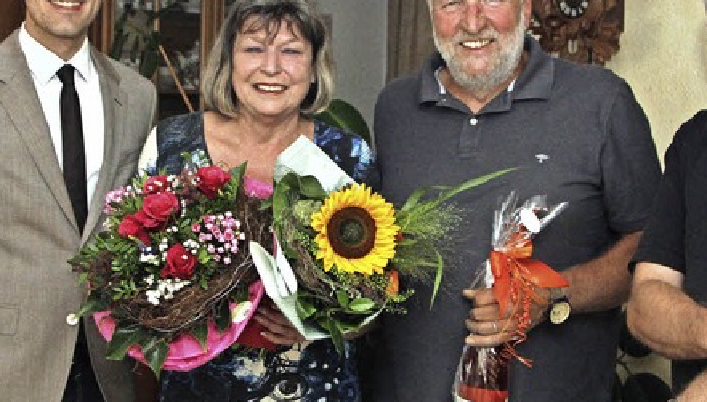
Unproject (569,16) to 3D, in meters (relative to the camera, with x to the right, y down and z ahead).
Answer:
(0.82, -0.70, 4.67)

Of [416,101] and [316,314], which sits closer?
[316,314]

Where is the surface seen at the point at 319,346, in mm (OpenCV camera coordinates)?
(-69, 302, 2592)

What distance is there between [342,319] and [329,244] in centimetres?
17

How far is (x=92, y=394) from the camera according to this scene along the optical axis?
2741 mm

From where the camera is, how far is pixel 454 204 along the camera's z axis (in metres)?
2.60

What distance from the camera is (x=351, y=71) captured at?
941 centimetres

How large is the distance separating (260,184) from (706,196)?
2.84ft

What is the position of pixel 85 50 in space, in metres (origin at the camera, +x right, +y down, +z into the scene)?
(-0.60, -0.34, 2.80)

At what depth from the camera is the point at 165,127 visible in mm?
2744

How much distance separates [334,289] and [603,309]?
666mm

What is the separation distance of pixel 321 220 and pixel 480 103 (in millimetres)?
581

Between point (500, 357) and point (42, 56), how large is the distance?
46.5 inches

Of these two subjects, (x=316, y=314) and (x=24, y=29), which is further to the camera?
(x=24, y=29)

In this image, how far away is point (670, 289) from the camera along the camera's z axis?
7.44ft

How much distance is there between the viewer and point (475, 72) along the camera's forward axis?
266cm

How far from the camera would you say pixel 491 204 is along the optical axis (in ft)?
8.54

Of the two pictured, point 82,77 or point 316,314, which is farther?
point 82,77

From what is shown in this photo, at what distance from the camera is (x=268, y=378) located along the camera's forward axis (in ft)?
8.39

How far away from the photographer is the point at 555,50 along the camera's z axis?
4718mm

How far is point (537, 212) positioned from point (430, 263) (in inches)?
10.5
